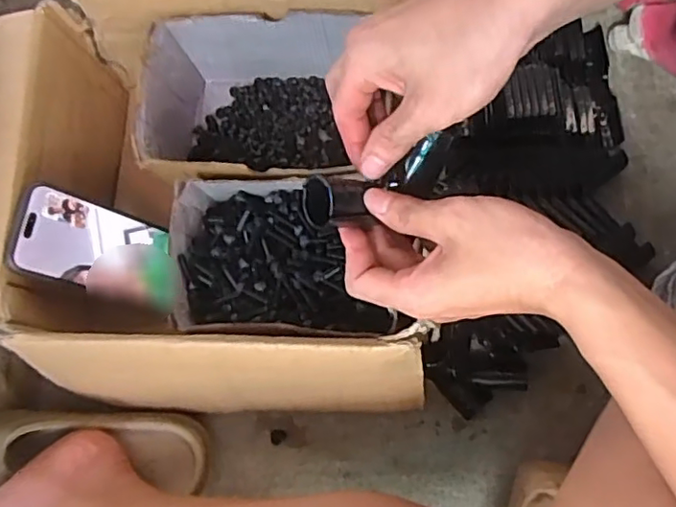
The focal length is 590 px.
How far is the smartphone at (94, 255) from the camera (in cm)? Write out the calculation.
Edge pixels: (16, 224), (178, 276)
Actual size parallel to the image plane ≈ 14.0 cm
Size in pixels = √((178 - 16)² + (276 - 224)²) = 170 px
Depth = focal length × actual size / size in pixels = 590 × 14.0 / 170 = 48.6 cm
